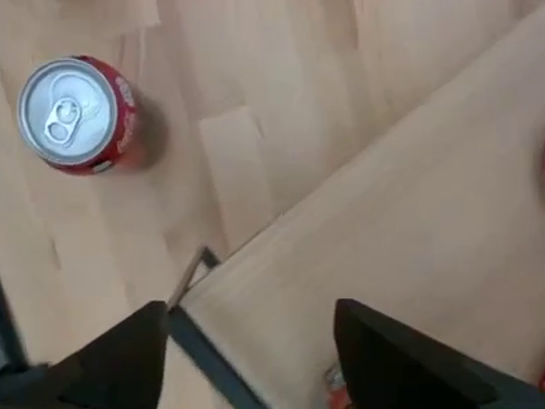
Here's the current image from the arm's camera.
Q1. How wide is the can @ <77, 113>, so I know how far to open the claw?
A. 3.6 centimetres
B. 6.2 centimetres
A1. B

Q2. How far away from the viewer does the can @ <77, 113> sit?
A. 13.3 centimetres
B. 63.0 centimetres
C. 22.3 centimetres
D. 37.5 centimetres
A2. C

